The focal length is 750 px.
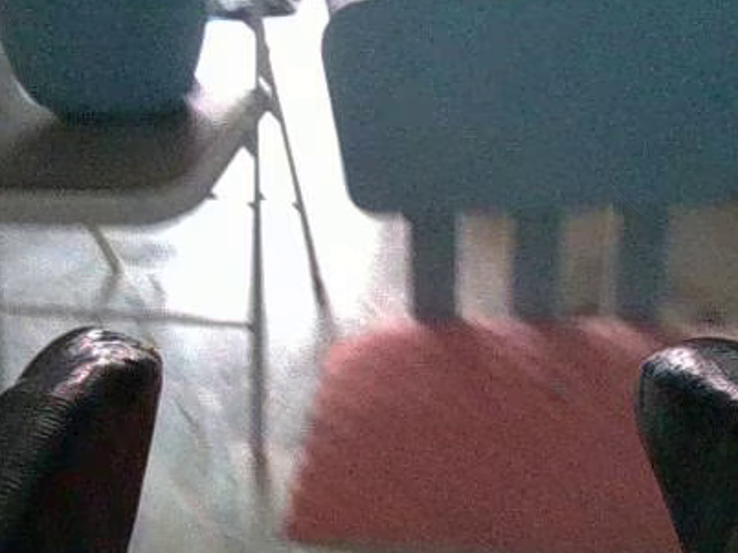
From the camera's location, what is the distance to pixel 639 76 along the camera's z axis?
0.565m

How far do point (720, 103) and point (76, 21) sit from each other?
0.718 meters

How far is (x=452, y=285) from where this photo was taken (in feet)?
2.145

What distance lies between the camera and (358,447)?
21.49 inches

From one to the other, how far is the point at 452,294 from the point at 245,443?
463 millimetres

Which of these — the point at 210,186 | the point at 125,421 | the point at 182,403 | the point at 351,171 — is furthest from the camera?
the point at 182,403

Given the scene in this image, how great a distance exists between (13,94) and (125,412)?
1066mm

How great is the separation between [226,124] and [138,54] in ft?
0.446

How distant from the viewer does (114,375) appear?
8.5cm

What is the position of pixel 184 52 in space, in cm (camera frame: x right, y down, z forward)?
(-22.3, -26.9, 92.1)

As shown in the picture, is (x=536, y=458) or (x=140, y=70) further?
(x=140, y=70)

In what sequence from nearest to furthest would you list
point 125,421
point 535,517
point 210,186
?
point 125,421
point 535,517
point 210,186

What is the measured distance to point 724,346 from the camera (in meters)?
0.097

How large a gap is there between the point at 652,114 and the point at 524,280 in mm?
163

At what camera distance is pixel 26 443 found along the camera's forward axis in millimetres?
68

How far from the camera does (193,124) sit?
35.88 inches

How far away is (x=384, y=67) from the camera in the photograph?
57.0 cm

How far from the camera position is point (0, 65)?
104.0cm

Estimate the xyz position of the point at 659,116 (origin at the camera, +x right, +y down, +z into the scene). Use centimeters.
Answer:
(21.8, -11.9, 57.7)

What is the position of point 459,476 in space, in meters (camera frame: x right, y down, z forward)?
(0.064, 0.141, 0.522)

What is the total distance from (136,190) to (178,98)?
0.628ft

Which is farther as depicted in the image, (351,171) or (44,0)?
(44,0)

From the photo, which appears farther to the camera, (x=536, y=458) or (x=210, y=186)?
(x=210, y=186)
